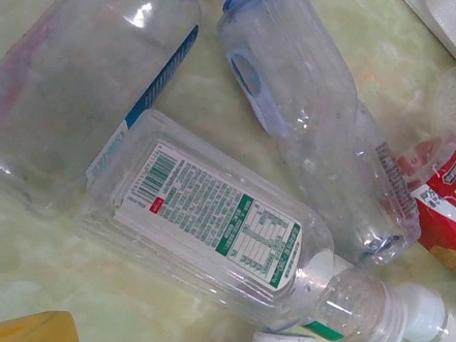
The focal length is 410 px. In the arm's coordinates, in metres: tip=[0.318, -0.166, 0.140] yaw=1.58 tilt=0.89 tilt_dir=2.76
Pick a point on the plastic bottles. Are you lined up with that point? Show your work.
Plastic bottles: at (222, 228)
Going straight down, the gripper lands at: (170, 304)
Error right in the image ≈ 0.005 m
Error up in the image ≈ 0.029 m
Image right, in the arm's axes = (cos(yaw), sin(yaw)) = (cos(1.58), sin(1.58)) = (-0.009, 1.000)
Image up, in the arm's axes = (-sin(yaw), cos(yaw)) = (-1.000, -0.009)
Move = error right * image right + error up * image up = 0.005 * (-0.009, 1.000) + 0.029 * (-1.000, -0.009) = (-0.029, 0.005) m
New position = tip + move = (0.318, -0.166) + (-0.029, 0.005) = (0.289, -0.161) m
Distance to move = sqrt((-0.029)^2 + 0.005^2) = 0.029 m
Lined up (within 0.02 m)? 0.029 >= 0.02, so no
